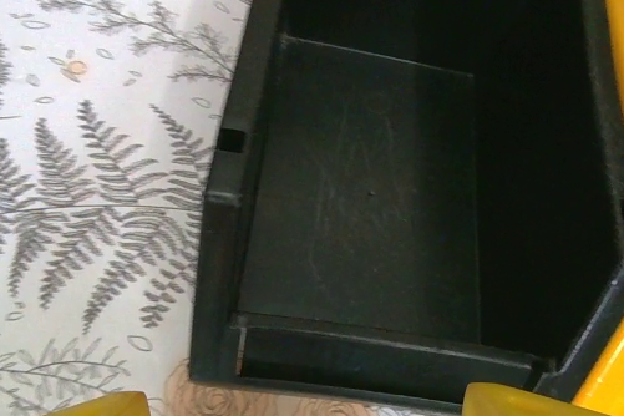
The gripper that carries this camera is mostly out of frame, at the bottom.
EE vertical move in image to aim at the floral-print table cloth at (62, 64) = up
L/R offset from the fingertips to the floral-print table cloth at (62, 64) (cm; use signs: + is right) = -11
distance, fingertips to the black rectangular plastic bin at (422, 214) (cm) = 14
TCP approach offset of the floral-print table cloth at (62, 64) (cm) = 16
